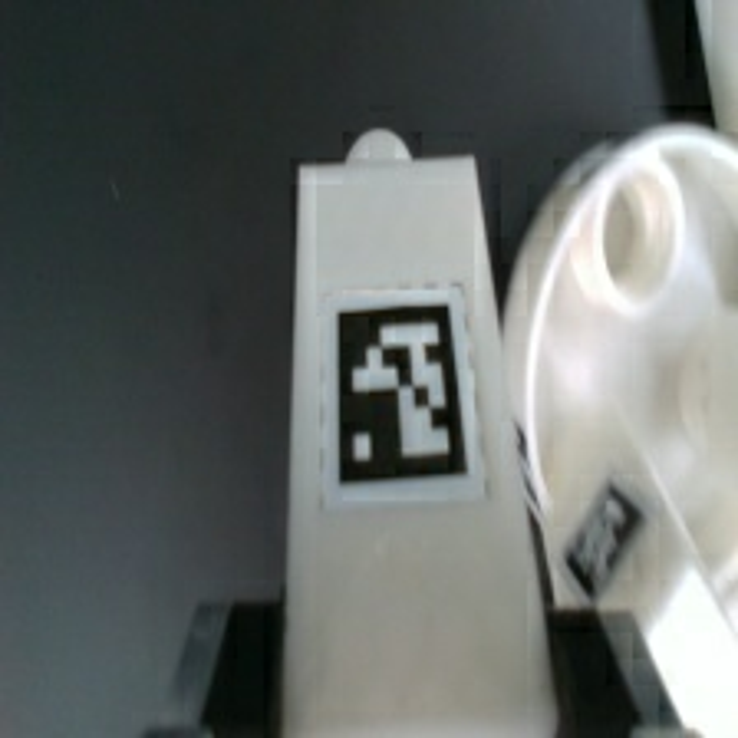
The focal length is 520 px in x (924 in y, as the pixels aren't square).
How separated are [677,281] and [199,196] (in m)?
0.184

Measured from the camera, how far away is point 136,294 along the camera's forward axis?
0.200m

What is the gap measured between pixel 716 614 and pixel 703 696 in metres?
0.012

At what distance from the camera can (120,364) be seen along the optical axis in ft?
0.662

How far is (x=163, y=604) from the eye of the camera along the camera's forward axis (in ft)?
0.689

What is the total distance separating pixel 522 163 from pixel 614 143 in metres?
0.037

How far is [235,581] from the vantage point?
21.1 centimetres

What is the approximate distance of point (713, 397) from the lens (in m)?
0.188

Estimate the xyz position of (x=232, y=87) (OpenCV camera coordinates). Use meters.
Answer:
(-0.054, -0.058, 0.197)

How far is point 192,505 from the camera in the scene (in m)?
0.208

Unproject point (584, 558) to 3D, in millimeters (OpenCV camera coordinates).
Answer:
(63, 33, 157)

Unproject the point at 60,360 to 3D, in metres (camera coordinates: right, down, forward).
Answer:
(-0.120, -0.001, 0.201)

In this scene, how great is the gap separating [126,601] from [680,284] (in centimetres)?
22.8

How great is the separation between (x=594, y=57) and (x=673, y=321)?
0.065 m

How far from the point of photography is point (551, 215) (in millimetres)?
195

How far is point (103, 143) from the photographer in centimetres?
19.6

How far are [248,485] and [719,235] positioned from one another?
18.8cm

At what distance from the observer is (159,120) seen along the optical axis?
0.644 ft
